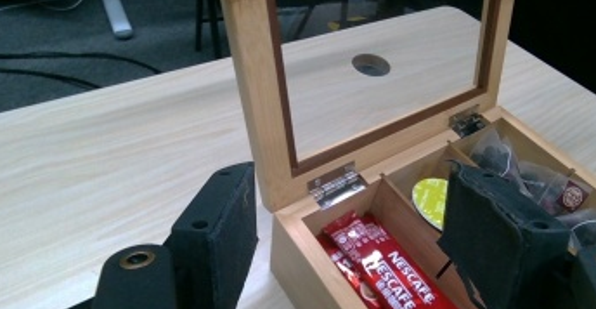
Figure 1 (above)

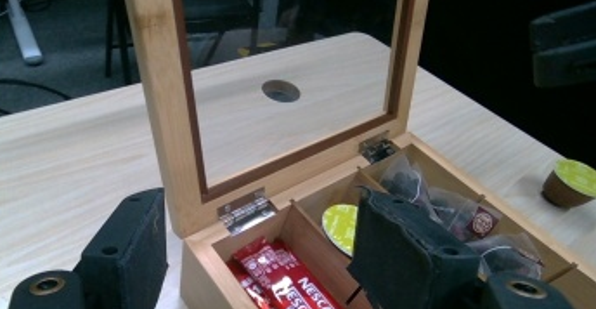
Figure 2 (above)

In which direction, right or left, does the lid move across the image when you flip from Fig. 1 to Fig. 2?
left
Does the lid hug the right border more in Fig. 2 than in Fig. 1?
no
